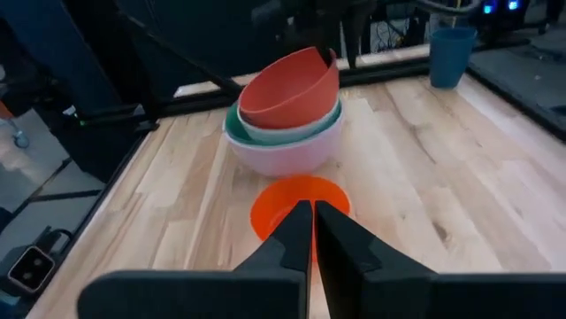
measured depth of the large white bowl at [292, 159] ... 38 cm
the dark blue cup at [453, 41] tip-to-tip length ... 11 cm
estimated depth of the dark blue cup at [453, 41] ... 52 cm
est. distance the green bowl at [234, 128] to the dark blue cup at [453, 41] ... 43 cm
closer: the green bowl at [234, 128] or the small orange-red bowl at [286, 105] ... The small orange-red bowl
